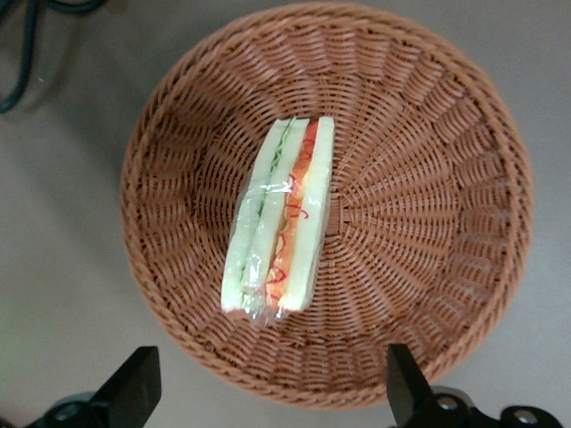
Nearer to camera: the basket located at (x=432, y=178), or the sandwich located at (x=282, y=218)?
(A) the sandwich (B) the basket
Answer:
(A) the sandwich
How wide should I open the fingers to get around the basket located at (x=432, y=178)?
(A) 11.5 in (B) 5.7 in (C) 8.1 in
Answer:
(A) 11.5 in
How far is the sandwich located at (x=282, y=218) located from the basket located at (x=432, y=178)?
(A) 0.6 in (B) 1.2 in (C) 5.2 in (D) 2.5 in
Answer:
(C) 5.2 in
